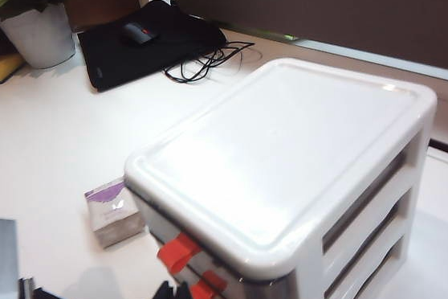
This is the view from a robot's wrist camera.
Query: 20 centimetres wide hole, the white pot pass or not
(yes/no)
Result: yes
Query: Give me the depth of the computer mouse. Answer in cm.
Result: about 80.5 centimetres
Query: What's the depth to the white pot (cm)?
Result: about 81.6 centimetres
